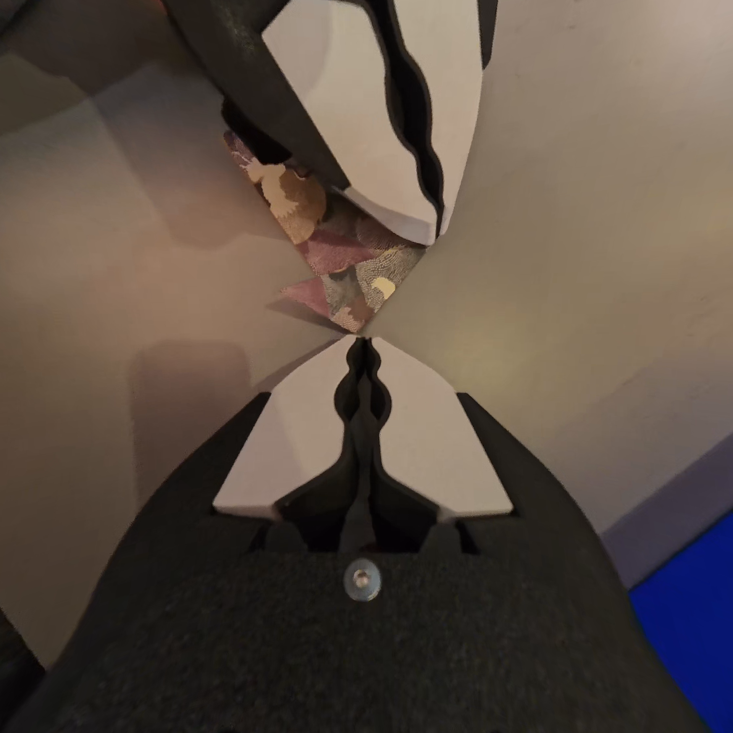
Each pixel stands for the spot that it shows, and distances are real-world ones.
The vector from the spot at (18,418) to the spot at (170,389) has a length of 2.6 in.
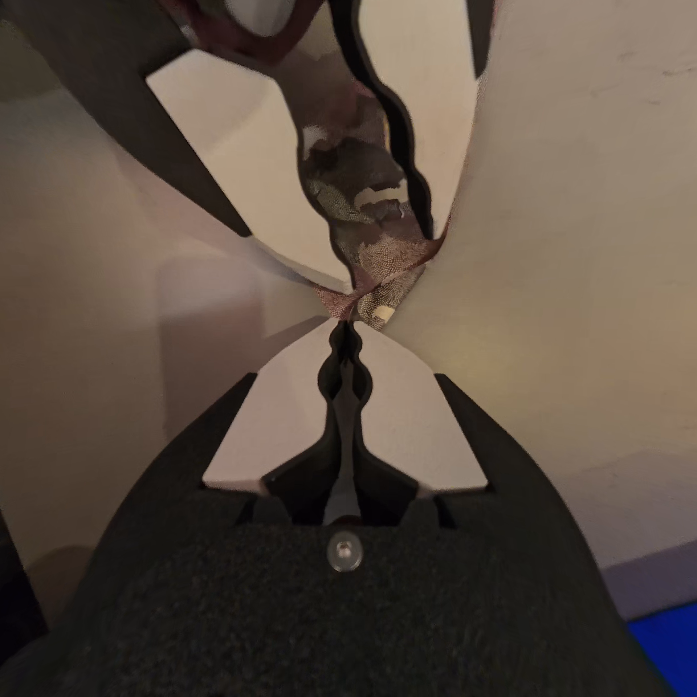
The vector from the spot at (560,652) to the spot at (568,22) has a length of 9.0 in.
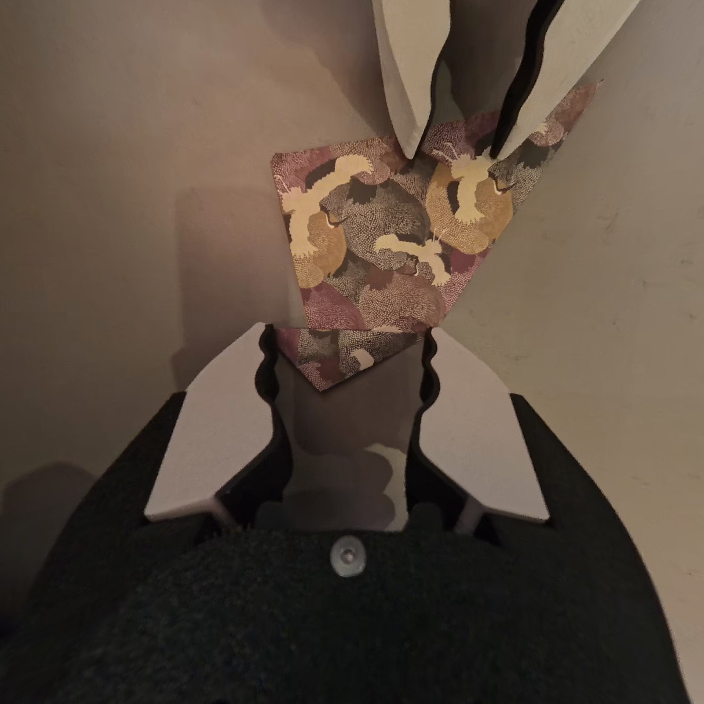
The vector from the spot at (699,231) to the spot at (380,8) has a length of 6.8 in.
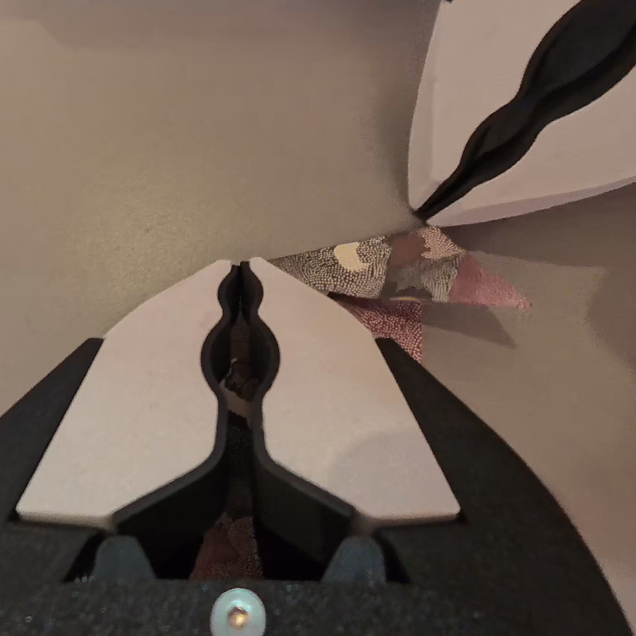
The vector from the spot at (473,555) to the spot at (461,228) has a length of 4.3 in.
